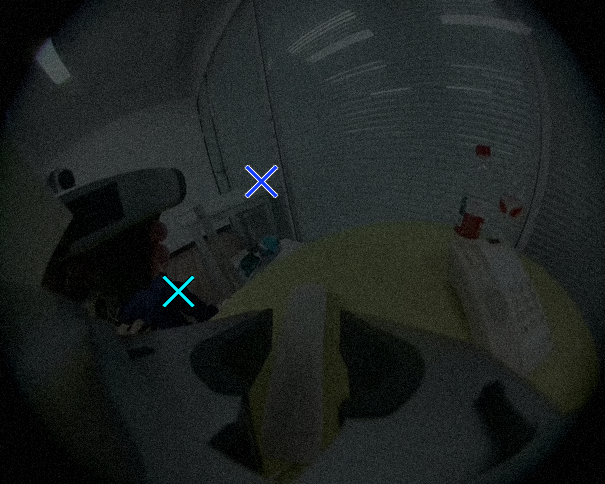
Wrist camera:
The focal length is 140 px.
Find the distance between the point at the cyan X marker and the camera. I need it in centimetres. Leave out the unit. 64.7
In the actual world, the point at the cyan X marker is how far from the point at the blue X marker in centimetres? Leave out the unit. 95.4
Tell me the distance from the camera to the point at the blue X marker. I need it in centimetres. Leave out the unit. 105.9
